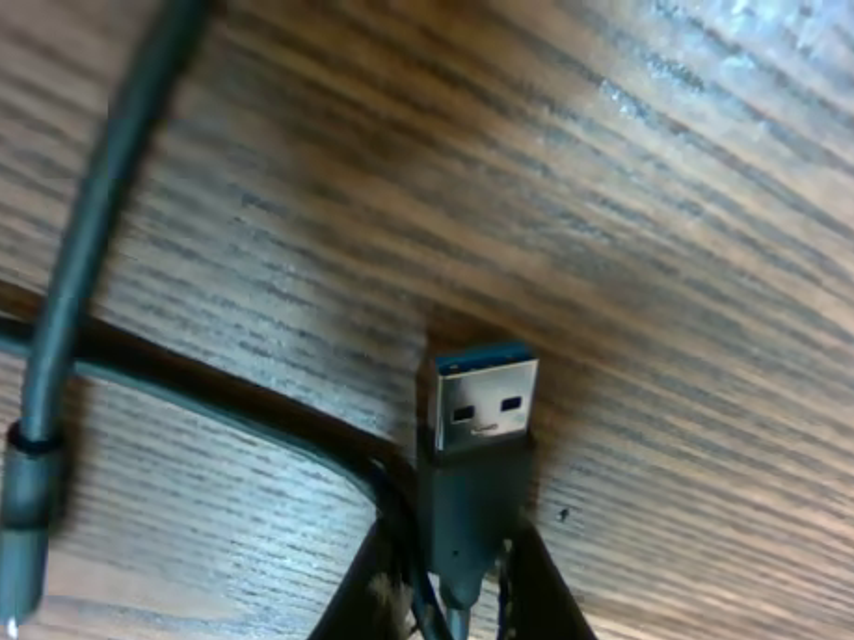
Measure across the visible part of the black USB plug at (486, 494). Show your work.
Physical size ≈ 1.4 cm
Edge pixels: (419, 491), (525, 496)
Apparent size = sqrt((525 - 419)^2 + (496 - 491)^2) = 106 px
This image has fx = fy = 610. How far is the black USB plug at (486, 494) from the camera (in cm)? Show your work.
Depth = focal length * physical size / apparent size = 610 * 1.4 / 106 = 8.1 cm
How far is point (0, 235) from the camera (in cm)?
6.8
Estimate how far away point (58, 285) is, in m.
0.070
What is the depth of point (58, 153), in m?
0.062
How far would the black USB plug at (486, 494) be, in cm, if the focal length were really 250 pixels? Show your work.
Depth = focal length * physical size / apparent size = 250 * 1.4 / 106 = 3.3 cm
